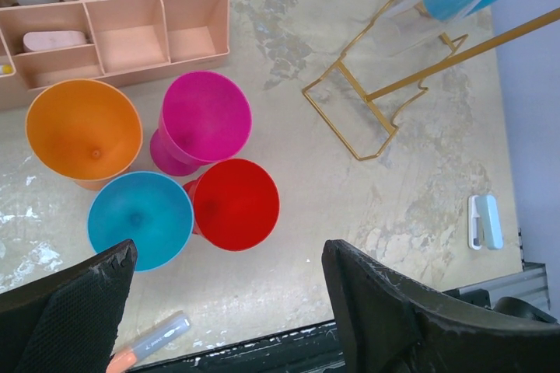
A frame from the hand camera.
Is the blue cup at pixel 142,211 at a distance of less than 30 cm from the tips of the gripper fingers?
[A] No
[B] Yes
[B]
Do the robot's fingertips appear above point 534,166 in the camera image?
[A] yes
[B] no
[B]
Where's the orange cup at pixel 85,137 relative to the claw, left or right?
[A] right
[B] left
[B]
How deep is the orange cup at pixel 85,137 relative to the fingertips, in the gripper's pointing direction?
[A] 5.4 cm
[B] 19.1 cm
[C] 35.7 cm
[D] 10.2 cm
[B]
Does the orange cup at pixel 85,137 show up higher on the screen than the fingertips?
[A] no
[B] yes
[B]
